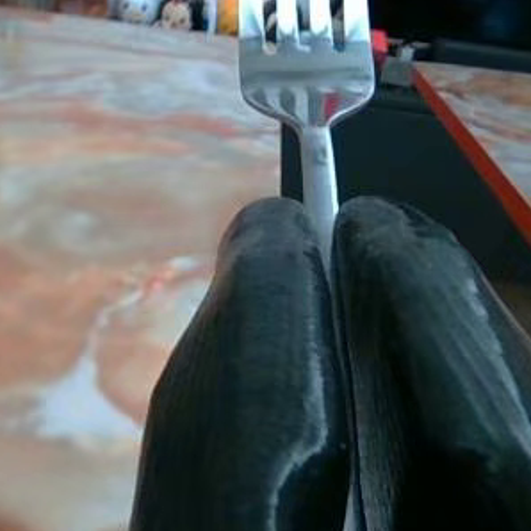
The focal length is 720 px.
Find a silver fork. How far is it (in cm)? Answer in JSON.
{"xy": [307, 82], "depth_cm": 12.4}
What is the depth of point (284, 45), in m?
0.128
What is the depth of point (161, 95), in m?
0.585
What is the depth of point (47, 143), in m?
0.452
